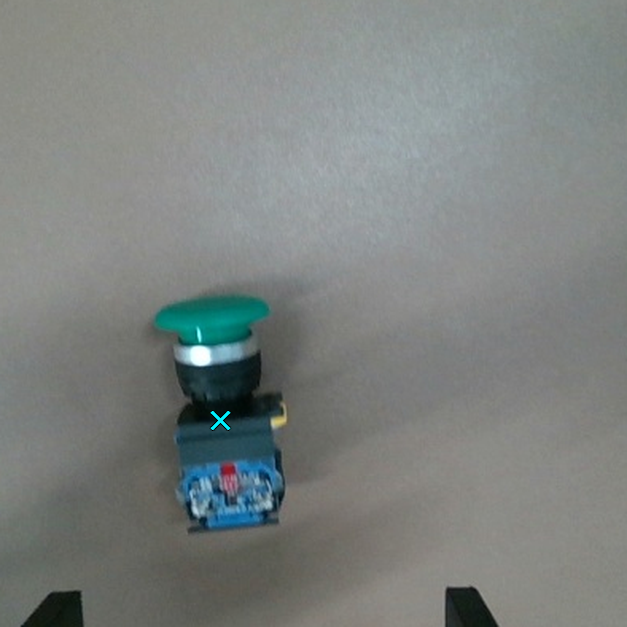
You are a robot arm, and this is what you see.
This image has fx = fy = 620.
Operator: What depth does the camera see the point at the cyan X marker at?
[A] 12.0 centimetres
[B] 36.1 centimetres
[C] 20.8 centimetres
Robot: [C]
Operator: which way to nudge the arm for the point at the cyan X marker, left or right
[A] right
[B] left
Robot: [B]
